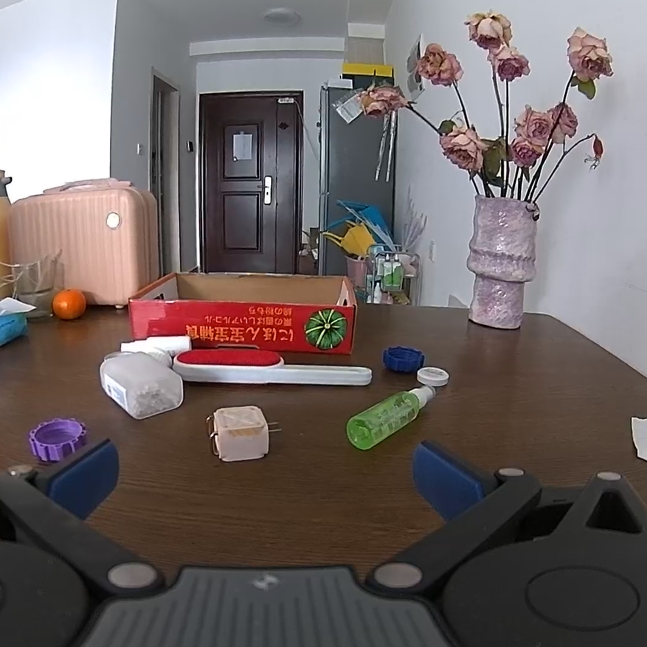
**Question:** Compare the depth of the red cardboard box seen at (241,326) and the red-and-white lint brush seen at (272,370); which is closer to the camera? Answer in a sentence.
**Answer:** In the comparison between the red cardboard box seen at (241,326) and the red-and-white lint brush seen at (272,370), the closer to the camera is the red-and-white lint brush.

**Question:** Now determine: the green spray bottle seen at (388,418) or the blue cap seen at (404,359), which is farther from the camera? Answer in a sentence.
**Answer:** Measured from the camera, the farther of the green spray bottle seen at (388,418) and the blue cap seen at (404,359) is the blue cap.

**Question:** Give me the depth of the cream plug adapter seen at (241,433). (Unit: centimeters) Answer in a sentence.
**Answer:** The z-distance from the camera to the cream plug adapter seen at (241,433) is 37.2 cm.

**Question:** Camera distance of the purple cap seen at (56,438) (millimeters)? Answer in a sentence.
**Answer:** The purple cap seen at (56,438) sits 382 mm from the camera.

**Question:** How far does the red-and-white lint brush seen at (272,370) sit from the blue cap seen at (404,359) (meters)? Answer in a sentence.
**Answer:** The estimated distance from the red-and-white lint brush seen at (272,370) to the blue cap seen at (404,359) is 0.175 m.

